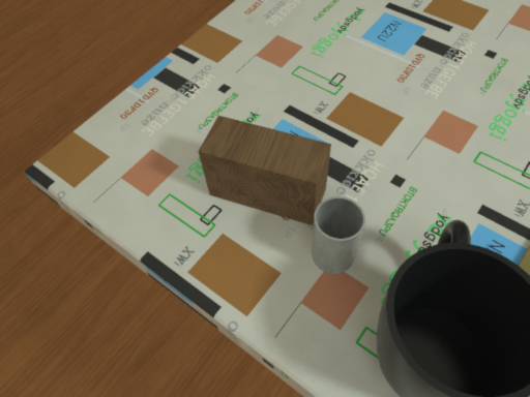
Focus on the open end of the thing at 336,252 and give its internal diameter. 3 centimetres.
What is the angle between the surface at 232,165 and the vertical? 1°.
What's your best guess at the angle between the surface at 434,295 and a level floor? 81°.
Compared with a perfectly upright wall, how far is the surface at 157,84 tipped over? 90°.
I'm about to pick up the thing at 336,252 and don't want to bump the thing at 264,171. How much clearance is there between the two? 1 centimetre.
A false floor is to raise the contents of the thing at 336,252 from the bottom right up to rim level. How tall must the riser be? 5 centimetres.
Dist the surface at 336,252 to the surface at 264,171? 7 centimetres.
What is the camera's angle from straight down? 33°.
